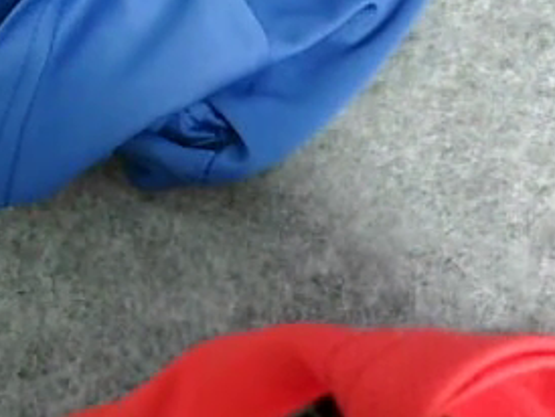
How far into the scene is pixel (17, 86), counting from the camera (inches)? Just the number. 10.3
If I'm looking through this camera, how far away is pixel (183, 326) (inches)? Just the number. 10.2
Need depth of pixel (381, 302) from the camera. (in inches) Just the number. 10.3
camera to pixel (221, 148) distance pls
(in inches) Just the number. 10.4
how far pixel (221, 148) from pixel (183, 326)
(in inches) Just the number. 2.0
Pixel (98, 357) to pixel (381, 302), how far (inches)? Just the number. 3.1
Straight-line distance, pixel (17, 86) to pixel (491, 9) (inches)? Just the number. 5.7
